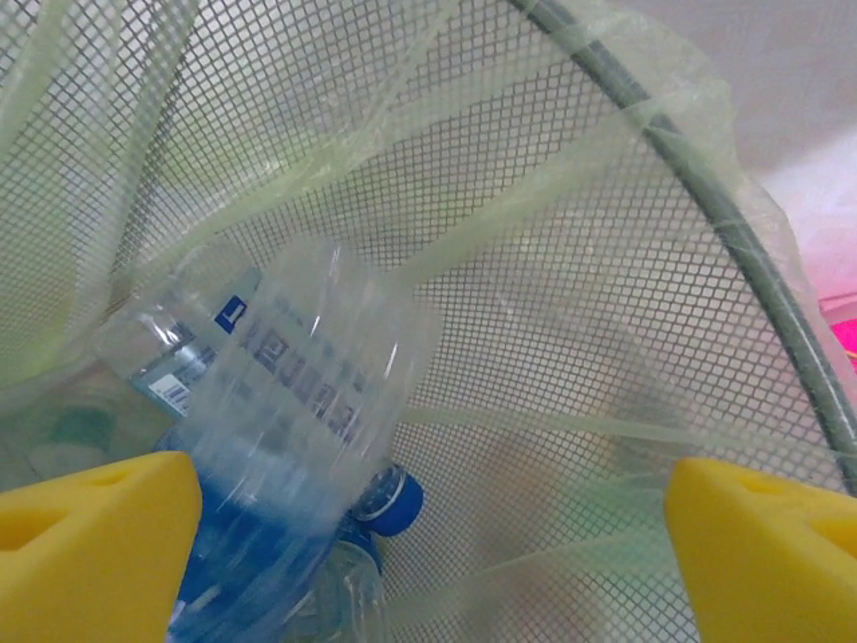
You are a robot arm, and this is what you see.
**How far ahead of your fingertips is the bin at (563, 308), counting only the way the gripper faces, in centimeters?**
9.9 cm.

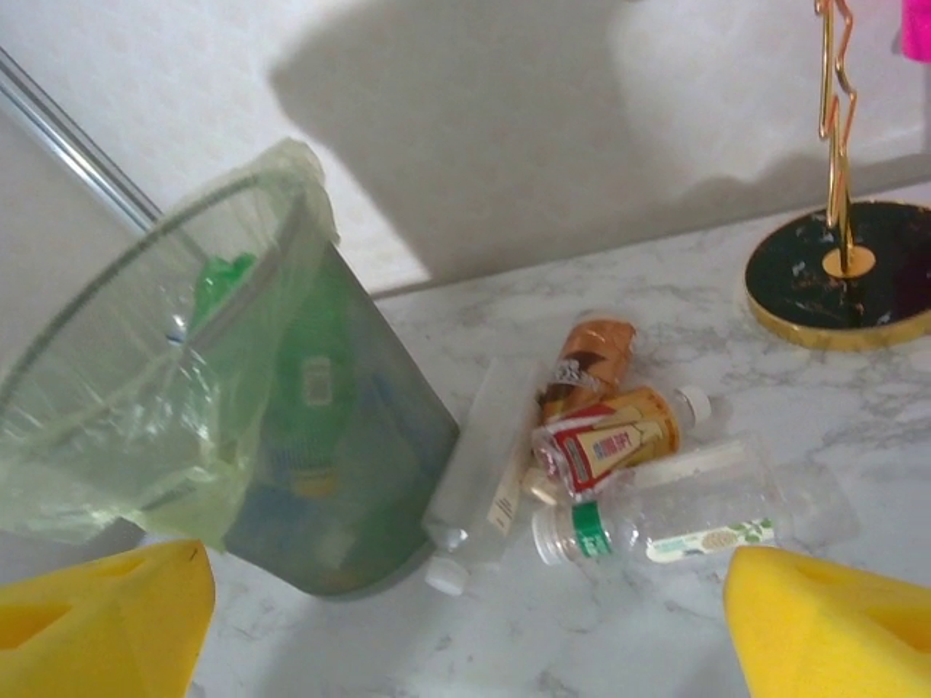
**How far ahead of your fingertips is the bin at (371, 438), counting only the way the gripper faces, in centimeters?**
28.3 cm.

